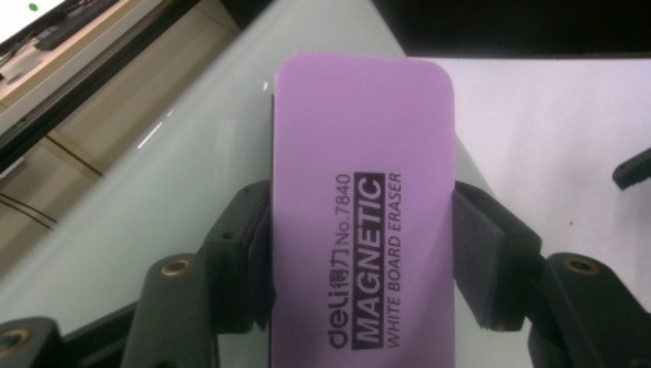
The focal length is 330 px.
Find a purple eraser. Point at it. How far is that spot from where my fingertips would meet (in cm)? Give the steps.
Where the fingertips would meet: at (355, 203), depth: about 11.2 cm
Purple eraser: at (363, 183), depth: about 8.0 cm
Ahead = object depth - fingertip depth = 8.0 - 11.2 = -3.2 cm
Right of the fingertips: about -0.1 cm
Down from the fingertips: about -0.7 cm
Straight-line distance = sqrt(ahead^2 + right^2 + down^2) = sqrt((-3.2)^2 + (-0.1)^2 + (-0.7)^2) = 3.3 cm
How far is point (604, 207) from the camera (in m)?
0.295
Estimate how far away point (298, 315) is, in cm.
7.8
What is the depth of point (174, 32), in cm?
143.3
